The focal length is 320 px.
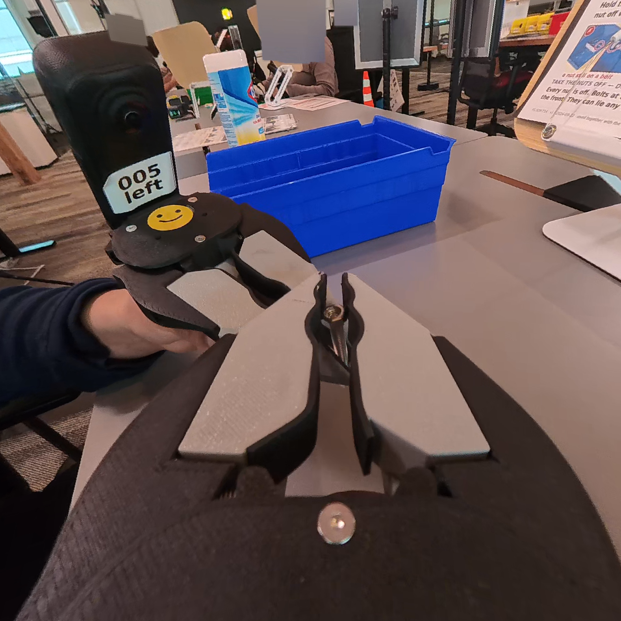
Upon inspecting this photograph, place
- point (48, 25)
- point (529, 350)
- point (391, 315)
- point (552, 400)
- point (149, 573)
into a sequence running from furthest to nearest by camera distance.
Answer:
point (48, 25) > point (529, 350) > point (552, 400) > point (391, 315) > point (149, 573)

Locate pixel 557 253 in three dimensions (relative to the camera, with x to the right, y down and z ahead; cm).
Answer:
(27.3, -6.3, 32.6)

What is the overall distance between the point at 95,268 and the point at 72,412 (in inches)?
47.81

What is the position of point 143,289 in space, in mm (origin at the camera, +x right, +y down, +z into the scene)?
(-81, -11, 164)

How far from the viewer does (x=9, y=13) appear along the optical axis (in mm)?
4920

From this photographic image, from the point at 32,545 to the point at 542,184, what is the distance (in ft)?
2.477

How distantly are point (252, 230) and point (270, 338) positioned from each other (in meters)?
0.113

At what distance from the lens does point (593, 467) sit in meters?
0.176

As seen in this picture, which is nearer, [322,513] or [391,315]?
[322,513]

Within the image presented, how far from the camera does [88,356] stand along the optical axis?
11.11 inches

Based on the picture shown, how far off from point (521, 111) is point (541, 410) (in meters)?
0.301

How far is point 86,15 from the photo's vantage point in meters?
5.095

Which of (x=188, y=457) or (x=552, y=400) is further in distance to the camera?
(x=552, y=400)

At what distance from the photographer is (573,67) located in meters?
0.268

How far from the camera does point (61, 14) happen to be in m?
4.935

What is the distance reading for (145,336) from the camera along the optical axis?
0.245m

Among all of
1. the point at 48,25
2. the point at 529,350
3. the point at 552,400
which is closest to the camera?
the point at 552,400

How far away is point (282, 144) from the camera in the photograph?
0.493m

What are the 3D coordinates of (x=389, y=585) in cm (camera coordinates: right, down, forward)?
(1.1, 3.7, 4.3)

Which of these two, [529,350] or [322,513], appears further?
[529,350]

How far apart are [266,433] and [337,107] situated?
136.9 cm

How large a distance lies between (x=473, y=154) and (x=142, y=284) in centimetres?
65.6

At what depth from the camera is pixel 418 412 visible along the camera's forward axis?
7.1 cm
